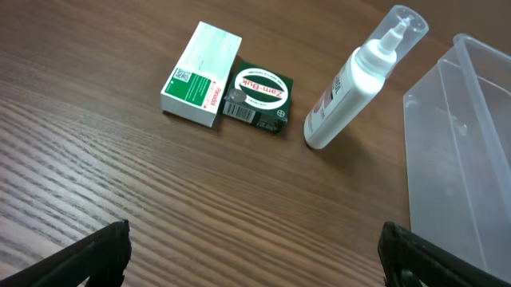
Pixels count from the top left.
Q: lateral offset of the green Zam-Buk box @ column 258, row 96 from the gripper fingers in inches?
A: right by 0.1 inches
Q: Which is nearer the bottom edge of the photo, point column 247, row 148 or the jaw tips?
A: the jaw tips
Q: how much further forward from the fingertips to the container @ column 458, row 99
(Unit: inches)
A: 7.2 inches
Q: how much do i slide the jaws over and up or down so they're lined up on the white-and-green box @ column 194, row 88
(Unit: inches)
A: left by 2.2 inches and up by 0.6 inches
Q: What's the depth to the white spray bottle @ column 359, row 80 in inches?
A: 7.9 inches
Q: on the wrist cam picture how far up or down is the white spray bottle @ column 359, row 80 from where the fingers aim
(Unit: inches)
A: up by 1.1 inches
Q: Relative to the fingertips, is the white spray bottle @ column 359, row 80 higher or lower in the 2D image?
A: higher
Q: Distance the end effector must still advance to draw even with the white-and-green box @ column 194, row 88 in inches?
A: 6.4 inches
